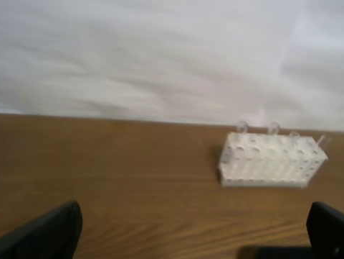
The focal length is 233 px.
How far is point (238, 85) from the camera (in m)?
0.526
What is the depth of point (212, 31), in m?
0.446
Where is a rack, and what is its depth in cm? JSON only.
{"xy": [273, 160], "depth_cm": 41.2}
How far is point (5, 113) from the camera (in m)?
0.523
